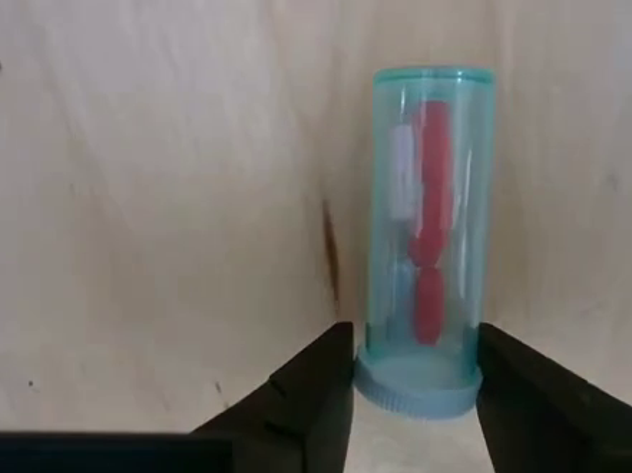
**camera to the vial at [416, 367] distance pls
A) 7.8 inches
B) 3.8 inches**
B

